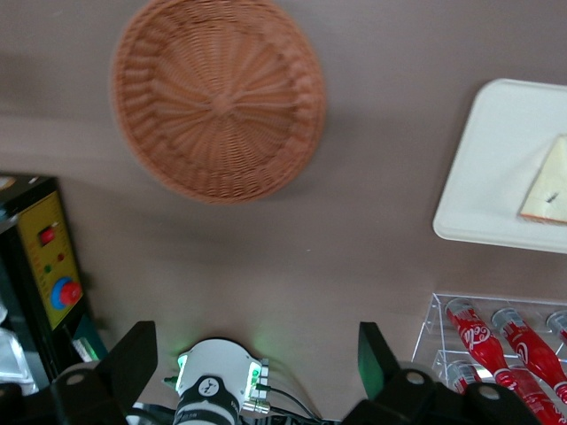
You point straight at the basket at <217, 98> after moving 88 millimeters left and 168 millimeters up.
The approach depth from the fingertips to the basket at <217, 98> is about 381 millimeters.
